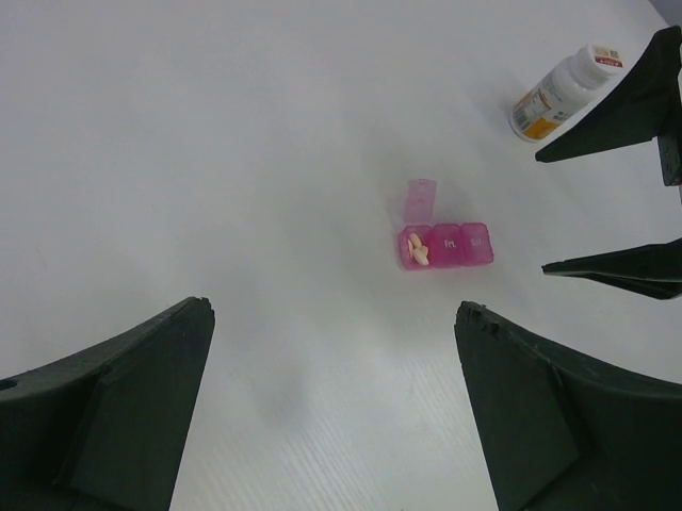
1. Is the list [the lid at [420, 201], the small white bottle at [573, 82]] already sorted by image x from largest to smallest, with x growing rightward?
no
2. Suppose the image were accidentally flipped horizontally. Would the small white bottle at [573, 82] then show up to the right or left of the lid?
left
